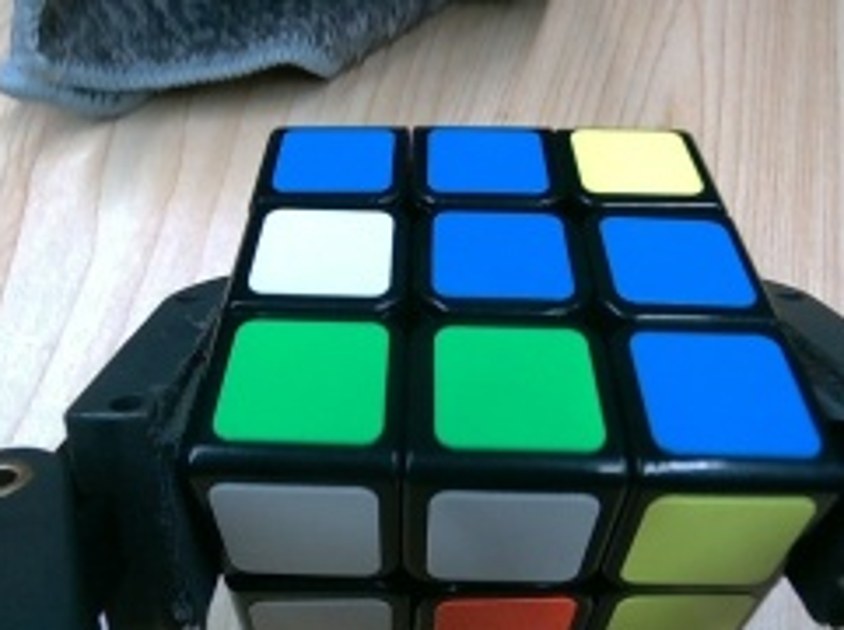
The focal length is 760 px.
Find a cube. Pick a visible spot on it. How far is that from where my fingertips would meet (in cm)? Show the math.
Where the fingertips would meet: pixel (495, 363), depth ≈ 11.2 cm
Cube: pixel (499, 386), depth ≈ 7.3 cm
Ahead = object depth - fingertip depth = 7.3 - 11.2 = -3.9 cm
Right of the fingertips ≈ -0.3 cm
Down from the fingertips ≈ 0.2 cm
Total distance = √(ahead² + right² + down²) = √((-3.9)² + (-0.3)² + 0.2²) = 3.9 cm
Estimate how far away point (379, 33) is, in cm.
18.6
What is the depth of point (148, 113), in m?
0.178
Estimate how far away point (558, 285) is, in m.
0.082
